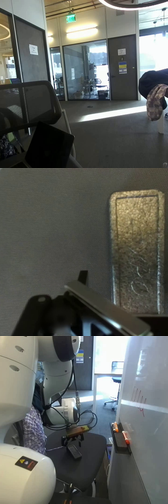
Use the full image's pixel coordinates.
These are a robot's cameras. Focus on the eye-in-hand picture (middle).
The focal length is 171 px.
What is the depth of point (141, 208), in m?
0.156
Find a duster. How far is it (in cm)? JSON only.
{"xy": [137, 238], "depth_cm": 16.1}
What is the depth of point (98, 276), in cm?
18.7
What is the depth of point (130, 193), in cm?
15.5
